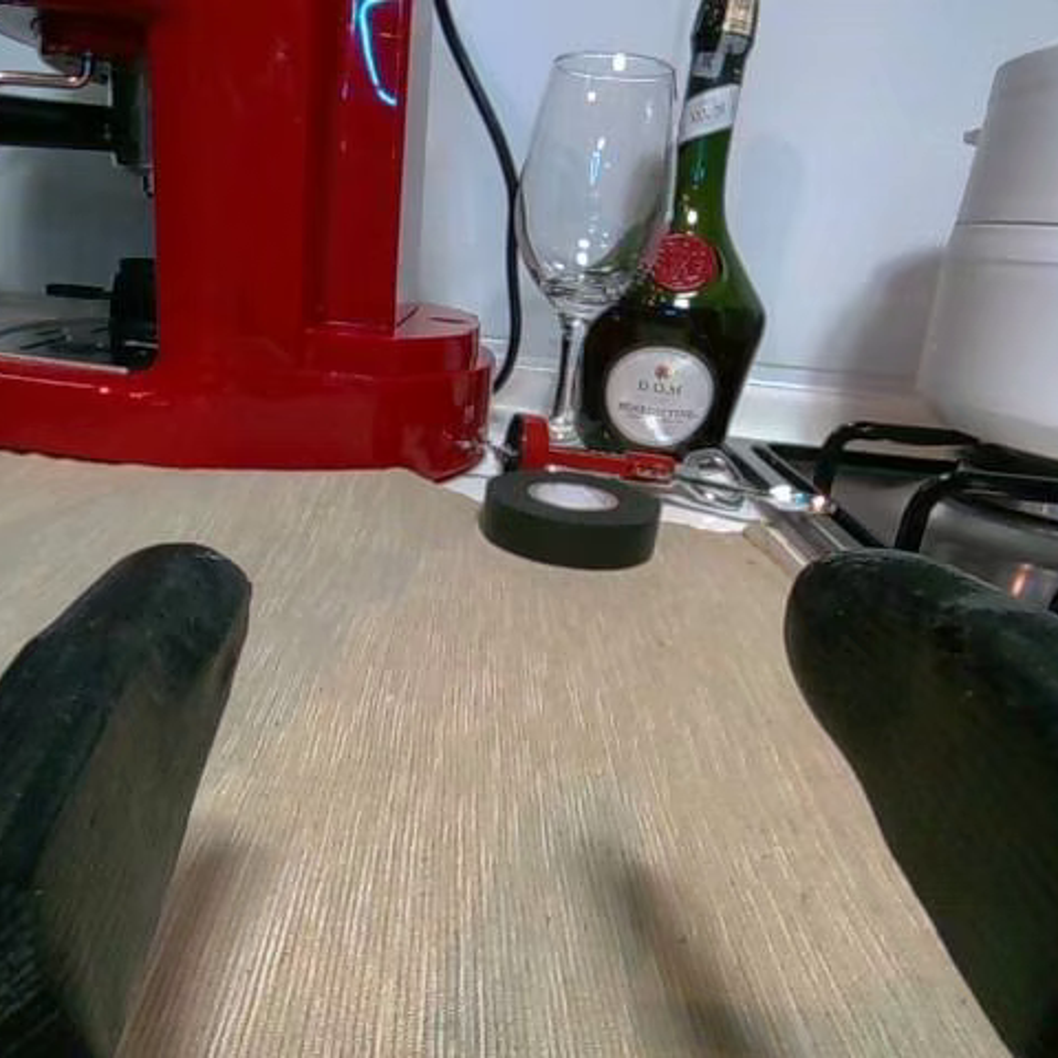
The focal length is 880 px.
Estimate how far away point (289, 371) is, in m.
0.375
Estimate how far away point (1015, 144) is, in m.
0.379
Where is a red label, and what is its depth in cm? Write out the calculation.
Pixel: (686, 263)
Endpoints: (657, 250), (714, 279)
Size in pixels = √((714 − 657)² + (279 − 250)²) = 64 px
True size ≈ 3.2 cm
Depth = focal length × true size ÷ size in pixels = 880 × 3.2 ÷ 64 = 44.0 cm
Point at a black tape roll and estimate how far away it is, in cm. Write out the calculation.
Pixel: (571, 519)
Endpoints: (483, 505), (654, 533)
Size in pixels = √((654 − 483)² + (533 − 505)²) = 173 px
True size ≈ 6.4 cm
Depth = focal length × true size ÷ size in pixels = 880 × 6.4 ÷ 173 = 32.6 cm
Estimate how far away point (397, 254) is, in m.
0.400
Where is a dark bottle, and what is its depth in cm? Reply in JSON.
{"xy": [671, 353], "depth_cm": 44.4}
